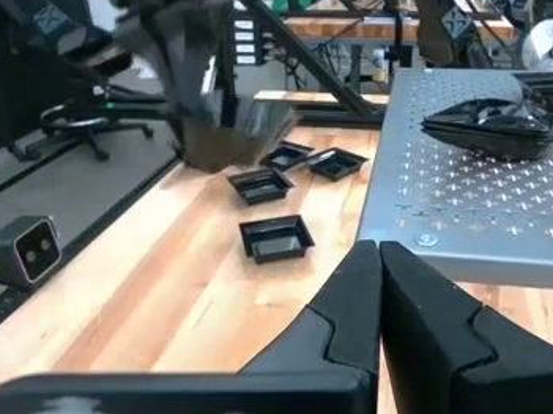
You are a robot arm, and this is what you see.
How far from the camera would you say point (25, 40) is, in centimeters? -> 283 cm
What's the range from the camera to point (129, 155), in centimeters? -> 278 cm
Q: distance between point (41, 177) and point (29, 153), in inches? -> 14 in
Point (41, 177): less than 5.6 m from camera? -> Yes
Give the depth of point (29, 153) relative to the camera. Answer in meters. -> 2.88 m
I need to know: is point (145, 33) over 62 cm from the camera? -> No
